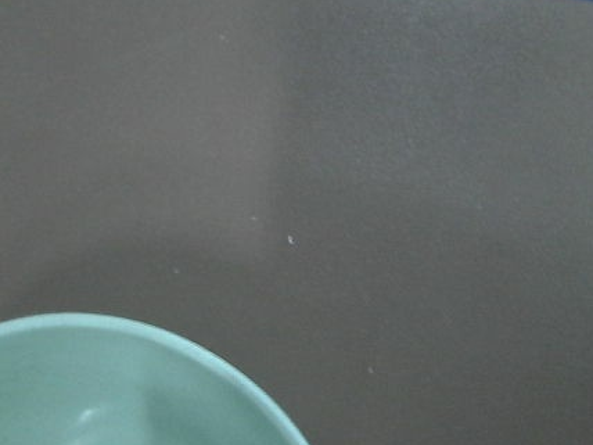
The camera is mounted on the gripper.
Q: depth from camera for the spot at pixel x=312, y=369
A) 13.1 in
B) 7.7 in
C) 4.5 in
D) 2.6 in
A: B
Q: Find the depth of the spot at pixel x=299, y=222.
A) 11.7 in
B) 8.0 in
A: B
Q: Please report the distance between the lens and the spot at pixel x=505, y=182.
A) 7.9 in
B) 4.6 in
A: A
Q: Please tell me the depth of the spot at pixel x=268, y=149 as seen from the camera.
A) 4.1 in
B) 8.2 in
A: B
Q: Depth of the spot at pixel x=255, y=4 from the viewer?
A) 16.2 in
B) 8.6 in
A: B
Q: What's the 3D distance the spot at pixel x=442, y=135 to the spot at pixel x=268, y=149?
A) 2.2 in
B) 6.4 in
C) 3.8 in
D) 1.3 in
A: A
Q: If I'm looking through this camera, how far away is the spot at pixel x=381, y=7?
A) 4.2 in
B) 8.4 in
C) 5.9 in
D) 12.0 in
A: B
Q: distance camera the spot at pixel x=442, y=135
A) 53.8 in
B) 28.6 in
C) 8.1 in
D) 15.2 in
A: C
